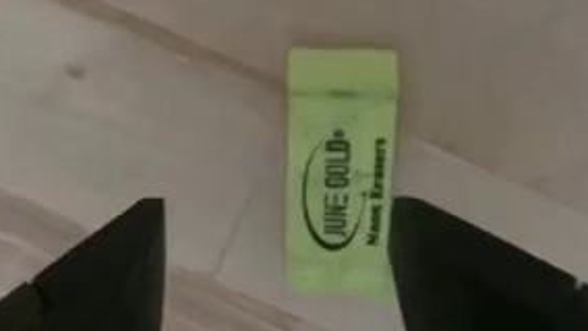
1. I'd like to know the width of the yellow-green eraser. [m]
roughly 0.02 m
2. What's the camera's distance to the yellow-green eraser in m?
That's 0.13 m.
